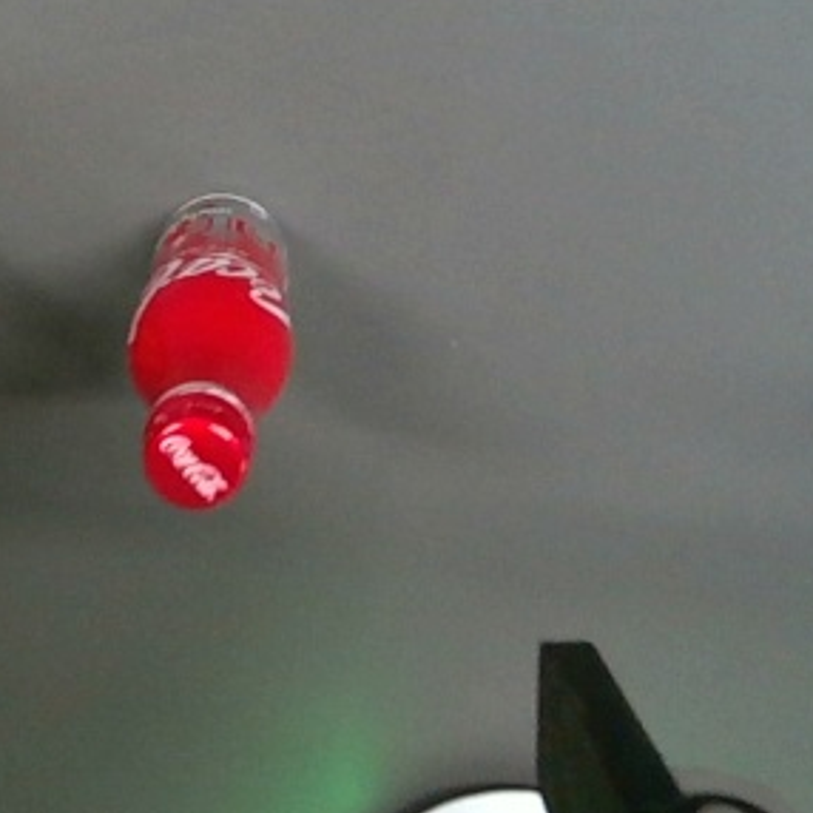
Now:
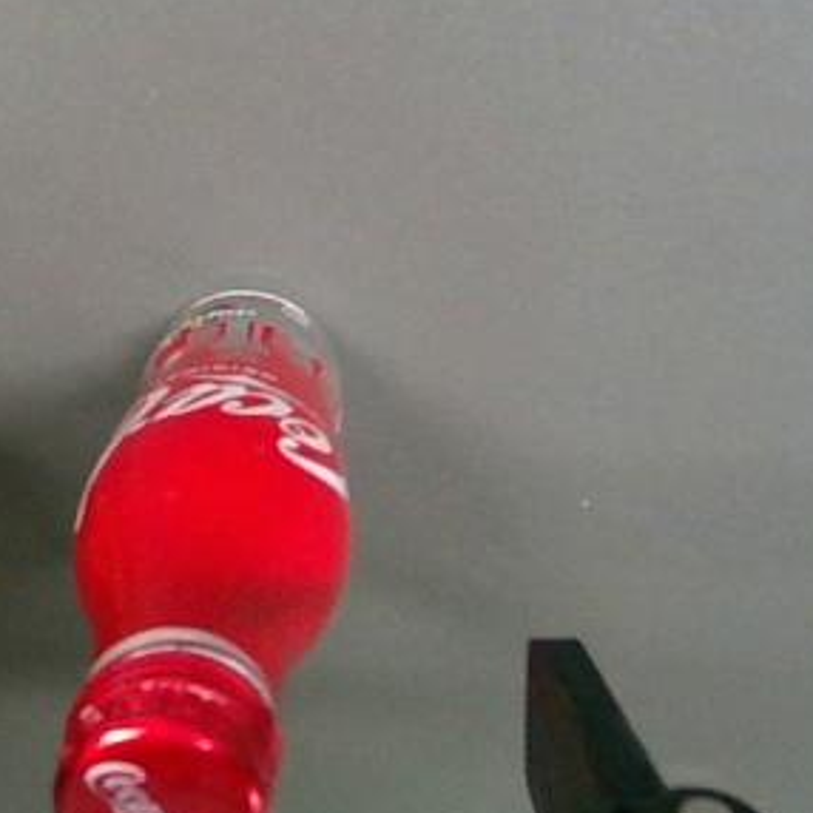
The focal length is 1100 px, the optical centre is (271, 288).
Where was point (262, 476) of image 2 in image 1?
[240, 311]
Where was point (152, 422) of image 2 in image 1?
[174, 280]
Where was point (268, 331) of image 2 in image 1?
[241, 223]
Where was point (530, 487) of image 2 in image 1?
[418, 331]
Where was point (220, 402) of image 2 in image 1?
[214, 268]
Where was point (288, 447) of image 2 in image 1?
[255, 295]
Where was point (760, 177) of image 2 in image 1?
[579, 121]
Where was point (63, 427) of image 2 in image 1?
[94, 287]
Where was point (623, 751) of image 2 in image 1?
on the gripper
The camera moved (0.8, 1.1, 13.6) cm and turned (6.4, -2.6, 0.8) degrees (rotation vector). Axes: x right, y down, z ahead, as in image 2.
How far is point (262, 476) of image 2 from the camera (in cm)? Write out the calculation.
Same point in image 1: (240, 311)
Lens distortion: small
With the camera's turn undone = (240, 311) rotated by (-6.4, 2.6, -0.8) degrees = (291, 435)
Parallax in y = 435 - 476 = -41 px
Pixels from centre = 435 - 288 = 147 px
Depth = (focal length * move down - pixels from centre * move ahead) / parallax = (1100 * 1.1 - 147 * 13.6) / (-41) = (1210 - 1999.2) / (-41) = -789.2 / (-41) = 19.2 cm
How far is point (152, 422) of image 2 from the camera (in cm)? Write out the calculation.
Same point in image 1: (174, 280)
Lens distortion: small
With the camera's turn undone = (174, 280) rotated by (-6.4, 2.6, -0.8) degrees = (225, 404)
Parallax in x = 225 - 152 = 73 px
Pixels from centre = 225 - 271 = -46 px
Depth = (focal length * move right - pixels from centre * move ahead) / parallax = (1100 * 0.8 - (-46) * 13.6) / 73 = (880 - (-625.6)) / 73 = 1505.6 / 73 = 20.6 cm
